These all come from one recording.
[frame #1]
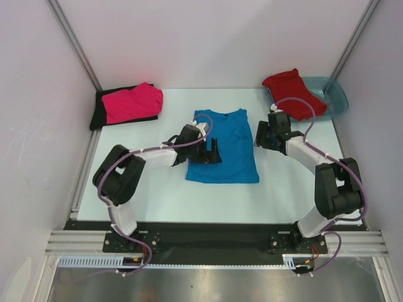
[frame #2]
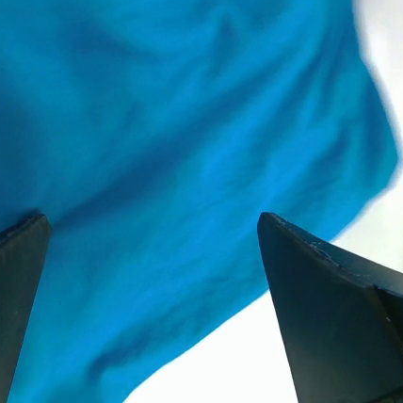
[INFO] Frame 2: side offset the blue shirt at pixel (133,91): 0.7 centimeters left
